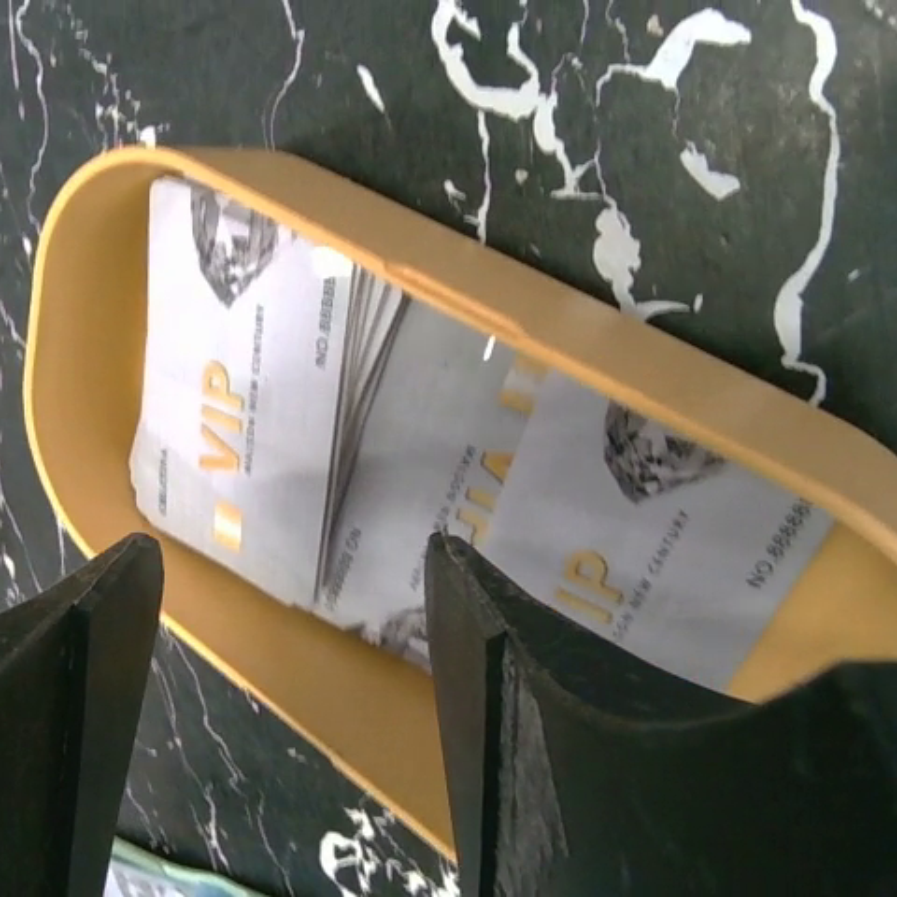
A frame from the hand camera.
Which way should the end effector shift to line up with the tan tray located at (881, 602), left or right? Right.
